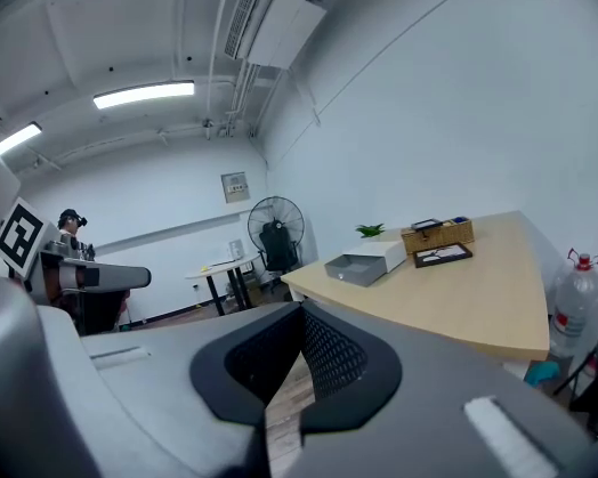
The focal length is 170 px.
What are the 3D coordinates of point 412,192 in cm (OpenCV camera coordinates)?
(82.9, -32.7, 108.4)

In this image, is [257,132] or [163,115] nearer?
[163,115]

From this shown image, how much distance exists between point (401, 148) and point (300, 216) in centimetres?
169.9

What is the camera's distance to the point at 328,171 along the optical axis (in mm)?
1806

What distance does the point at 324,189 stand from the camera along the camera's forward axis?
6.409 ft

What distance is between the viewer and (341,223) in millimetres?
1871

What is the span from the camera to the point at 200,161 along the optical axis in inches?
106.34

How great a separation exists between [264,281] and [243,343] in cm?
323.3

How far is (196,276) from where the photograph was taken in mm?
1676

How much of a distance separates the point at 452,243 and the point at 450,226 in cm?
7.3

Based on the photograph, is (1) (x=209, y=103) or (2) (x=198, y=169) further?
(2) (x=198, y=169)

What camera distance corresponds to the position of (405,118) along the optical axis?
0.91 metres

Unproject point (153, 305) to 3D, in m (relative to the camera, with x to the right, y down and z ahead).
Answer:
(-2.454, 1.179, 2.385)

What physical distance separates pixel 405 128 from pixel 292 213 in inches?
73.87

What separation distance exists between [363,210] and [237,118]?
8.919 ft

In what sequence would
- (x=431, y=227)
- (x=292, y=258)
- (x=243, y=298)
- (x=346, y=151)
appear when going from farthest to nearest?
1. (x=292, y=258)
2. (x=243, y=298)
3. (x=346, y=151)
4. (x=431, y=227)

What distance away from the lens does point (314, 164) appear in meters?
1.97

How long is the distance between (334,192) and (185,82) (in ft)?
6.78

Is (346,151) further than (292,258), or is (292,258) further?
(292,258)

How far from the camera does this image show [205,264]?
9.181ft

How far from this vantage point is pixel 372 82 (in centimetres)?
98.1

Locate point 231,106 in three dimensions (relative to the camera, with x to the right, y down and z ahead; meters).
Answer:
(-1.167, -2.185, 2.294)

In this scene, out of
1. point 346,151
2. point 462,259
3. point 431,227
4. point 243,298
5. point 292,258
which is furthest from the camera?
point 292,258
